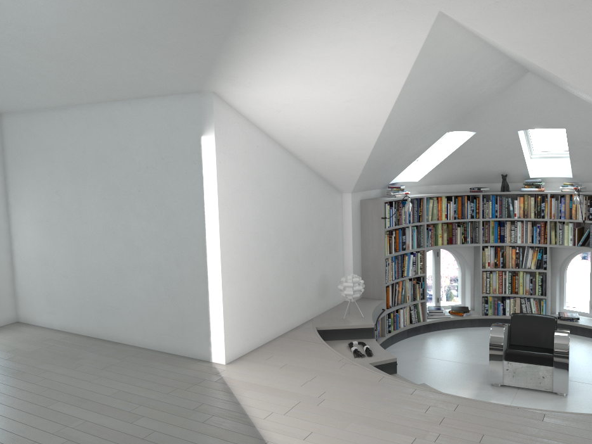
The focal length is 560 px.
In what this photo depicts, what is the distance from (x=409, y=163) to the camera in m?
7.56

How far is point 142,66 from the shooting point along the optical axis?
493 cm

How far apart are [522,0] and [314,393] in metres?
3.34

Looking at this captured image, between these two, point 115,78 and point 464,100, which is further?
point 464,100

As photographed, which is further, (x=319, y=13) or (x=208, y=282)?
(x=208, y=282)

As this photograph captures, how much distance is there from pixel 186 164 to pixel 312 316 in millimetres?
2589

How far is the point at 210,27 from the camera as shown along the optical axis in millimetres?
4119

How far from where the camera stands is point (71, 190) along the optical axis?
6370 mm

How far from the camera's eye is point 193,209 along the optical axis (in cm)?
546

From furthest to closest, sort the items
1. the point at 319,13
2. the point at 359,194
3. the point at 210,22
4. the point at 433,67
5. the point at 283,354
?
the point at 359,194
the point at 283,354
the point at 433,67
the point at 210,22
the point at 319,13

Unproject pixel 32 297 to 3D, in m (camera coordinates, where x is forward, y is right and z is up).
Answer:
(6.99, -3.27, -0.93)

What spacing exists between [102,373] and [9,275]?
2.59 metres

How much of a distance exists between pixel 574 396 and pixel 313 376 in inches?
120

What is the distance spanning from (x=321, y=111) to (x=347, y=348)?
2.73m

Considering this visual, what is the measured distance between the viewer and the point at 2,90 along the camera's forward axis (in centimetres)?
610

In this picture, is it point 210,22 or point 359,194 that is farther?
point 359,194

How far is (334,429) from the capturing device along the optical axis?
412 centimetres

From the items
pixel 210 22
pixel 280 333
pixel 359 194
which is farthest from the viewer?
pixel 359 194

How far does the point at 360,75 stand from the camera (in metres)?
4.41

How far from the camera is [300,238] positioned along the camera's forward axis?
660cm

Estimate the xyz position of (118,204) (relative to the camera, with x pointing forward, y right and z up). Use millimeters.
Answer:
(5995, -1893, 183)

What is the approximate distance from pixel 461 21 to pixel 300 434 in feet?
9.93

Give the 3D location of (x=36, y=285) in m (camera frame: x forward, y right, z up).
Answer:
(6.92, -3.18, -0.78)
